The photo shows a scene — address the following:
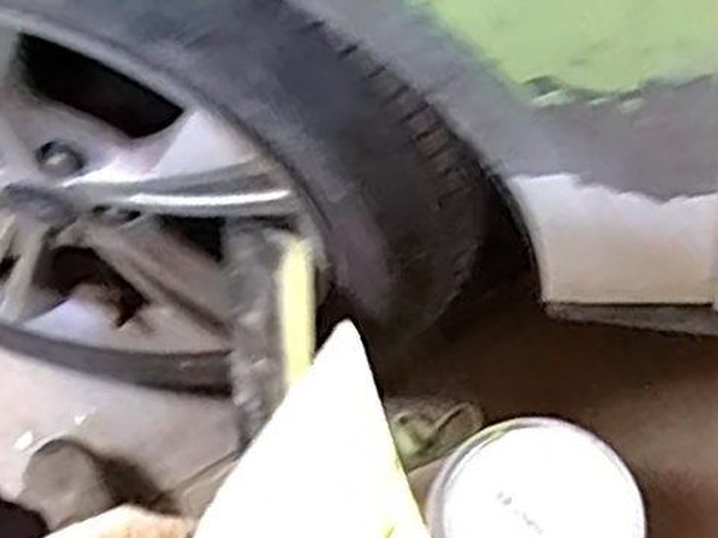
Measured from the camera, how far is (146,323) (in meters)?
0.934

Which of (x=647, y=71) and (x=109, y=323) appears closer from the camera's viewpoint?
(x=647, y=71)

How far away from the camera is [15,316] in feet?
3.163

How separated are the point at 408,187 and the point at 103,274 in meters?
0.405

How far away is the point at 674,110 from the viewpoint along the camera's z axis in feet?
1.663

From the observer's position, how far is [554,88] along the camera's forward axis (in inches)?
19.47

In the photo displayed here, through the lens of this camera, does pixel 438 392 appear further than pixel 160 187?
Yes

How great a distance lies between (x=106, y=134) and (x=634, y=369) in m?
0.529

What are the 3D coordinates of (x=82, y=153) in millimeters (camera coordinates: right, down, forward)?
(-193, -82, 726)

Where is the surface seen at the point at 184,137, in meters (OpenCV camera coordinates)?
(-0.113, -0.086, 0.668)

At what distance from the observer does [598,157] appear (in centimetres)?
55.0

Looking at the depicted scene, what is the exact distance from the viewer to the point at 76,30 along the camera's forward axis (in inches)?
22.64

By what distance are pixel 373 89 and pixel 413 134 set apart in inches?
1.88

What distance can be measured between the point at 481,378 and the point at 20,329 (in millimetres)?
431

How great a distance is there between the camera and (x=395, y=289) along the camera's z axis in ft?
2.474

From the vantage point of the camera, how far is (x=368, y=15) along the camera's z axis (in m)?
0.466

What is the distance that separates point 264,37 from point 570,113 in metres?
0.170

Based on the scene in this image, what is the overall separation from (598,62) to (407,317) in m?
0.348

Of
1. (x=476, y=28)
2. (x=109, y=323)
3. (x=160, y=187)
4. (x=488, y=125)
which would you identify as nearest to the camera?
(x=476, y=28)

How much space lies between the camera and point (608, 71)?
48.1cm

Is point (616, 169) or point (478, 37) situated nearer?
point (478, 37)

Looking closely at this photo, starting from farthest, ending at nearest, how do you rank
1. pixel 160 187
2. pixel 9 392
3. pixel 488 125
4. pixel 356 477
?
pixel 9 392, pixel 160 187, pixel 488 125, pixel 356 477

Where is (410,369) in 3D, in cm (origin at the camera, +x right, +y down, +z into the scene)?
(5.0, 9.6, 98.5)
